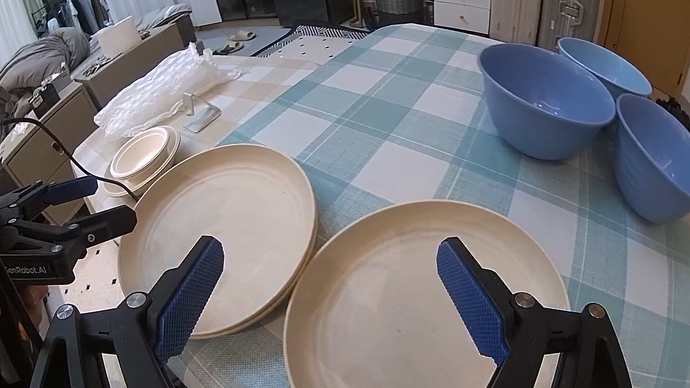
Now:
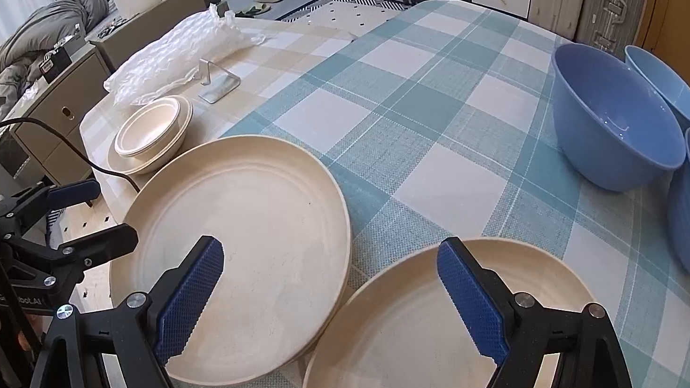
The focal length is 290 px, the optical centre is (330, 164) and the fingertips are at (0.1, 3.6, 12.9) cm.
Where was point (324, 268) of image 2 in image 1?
[295, 240]
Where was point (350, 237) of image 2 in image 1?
[315, 214]
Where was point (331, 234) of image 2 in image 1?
[301, 212]
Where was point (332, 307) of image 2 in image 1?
[300, 264]
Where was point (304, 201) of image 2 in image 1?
[279, 192]
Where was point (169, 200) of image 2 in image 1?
[164, 206]
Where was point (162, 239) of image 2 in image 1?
[160, 242]
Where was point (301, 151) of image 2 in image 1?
[277, 153]
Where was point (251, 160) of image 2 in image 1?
[234, 165]
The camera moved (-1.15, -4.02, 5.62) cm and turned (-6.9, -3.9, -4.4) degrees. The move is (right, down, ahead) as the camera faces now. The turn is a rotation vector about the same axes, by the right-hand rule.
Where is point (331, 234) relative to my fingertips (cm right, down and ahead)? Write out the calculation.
Match in image 1: (301, 212)
Lens distortion: small
Without the rotation = (301, 212) rotated by (6.9, 3.9, 4.4) degrees = (319, 175)
Shift in y = 175 - 234 = -59 px
Pixels from centre = 175 - 164 = 11 px
Depth = (focal length * move down - pixels from centre * move ahead) / shift = (290 * (-4.02) - 11 * 5.62) / (-59) = (-1165.8 - 61.82) / (-59) = -1227.62 / (-59) = 20.8 cm
Right of the camera ≈ 0.0 cm
Down from the camera ≈ 5.2 cm
From the fingertips = (right, down, depth) - fingertips = (0.0, 5.2, 20.8) - (0.1, 3.6, 12.9) = (-0.1, 1.6, 7.9) cm
Between the fingers? no
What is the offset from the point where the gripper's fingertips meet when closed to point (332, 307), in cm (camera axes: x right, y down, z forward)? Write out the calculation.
Match in image 1: (300, 264)
Lens distortion: too large to triangulate
Depth by eye ≈ 15.0 cm
Right of the camera ≈ 0.1 cm
Down from the camera ≈ 8.2 cm
From the fingertips = (right, down, depth) - fingertips = (0.1, 8.2, 15.0) - (0.1, 3.6, 12.9) = (0.0, 4.6, 2.1) cm
Between the fingers? no
